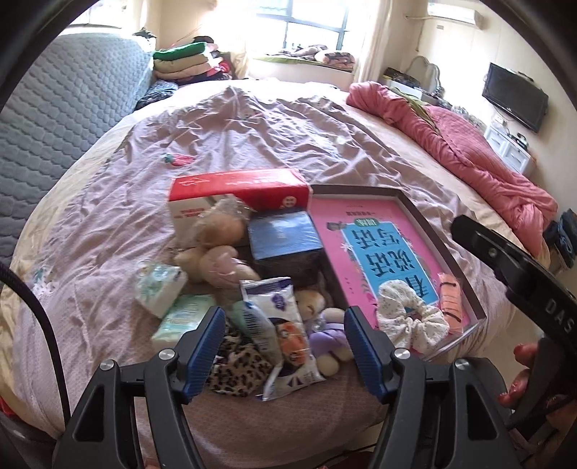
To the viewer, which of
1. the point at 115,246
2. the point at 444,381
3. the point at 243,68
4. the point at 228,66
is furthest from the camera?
the point at 243,68

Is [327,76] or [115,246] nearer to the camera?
[115,246]

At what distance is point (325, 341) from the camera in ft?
0.650

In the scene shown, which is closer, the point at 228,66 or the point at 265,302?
the point at 265,302

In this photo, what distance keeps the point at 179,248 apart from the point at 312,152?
403mm

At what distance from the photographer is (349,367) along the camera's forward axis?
0.204 meters

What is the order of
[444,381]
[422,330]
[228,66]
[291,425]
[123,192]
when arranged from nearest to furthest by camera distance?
[444,381] < [291,425] < [422,330] < [123,192] < [228,66]

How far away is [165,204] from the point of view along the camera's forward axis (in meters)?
0.330

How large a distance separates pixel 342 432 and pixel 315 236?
22.6cm

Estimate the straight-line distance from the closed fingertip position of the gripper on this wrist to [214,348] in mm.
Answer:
51

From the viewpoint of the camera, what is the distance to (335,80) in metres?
2.327

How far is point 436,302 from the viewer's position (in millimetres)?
269

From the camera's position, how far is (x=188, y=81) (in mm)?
1207

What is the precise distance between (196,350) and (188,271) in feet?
0.537

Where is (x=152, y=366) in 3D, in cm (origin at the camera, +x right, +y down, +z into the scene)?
(-5.1, 4.3, 6.4)

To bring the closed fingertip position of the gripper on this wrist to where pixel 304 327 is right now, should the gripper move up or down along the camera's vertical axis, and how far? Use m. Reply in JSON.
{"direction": "down", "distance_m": 0.042}

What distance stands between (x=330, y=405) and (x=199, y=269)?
198 millimetres

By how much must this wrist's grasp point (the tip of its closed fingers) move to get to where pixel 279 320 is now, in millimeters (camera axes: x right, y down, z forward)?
(-6, 26, 60)

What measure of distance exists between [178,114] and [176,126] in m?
0.073

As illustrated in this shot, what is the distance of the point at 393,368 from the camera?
0.070m

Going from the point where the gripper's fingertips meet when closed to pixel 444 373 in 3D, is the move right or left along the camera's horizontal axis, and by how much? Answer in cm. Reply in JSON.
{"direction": "right", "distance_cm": 6.3}

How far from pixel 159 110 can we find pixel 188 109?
319mm

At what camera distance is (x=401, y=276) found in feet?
0.954

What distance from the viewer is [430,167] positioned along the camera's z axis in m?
0.630

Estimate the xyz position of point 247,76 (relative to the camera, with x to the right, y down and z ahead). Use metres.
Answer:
(-0.440, -1.994, 1.903)

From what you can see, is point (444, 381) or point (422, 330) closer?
point (444, 381)

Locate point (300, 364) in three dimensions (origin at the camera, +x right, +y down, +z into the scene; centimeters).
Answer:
(1.3, 10.2, 18.4)
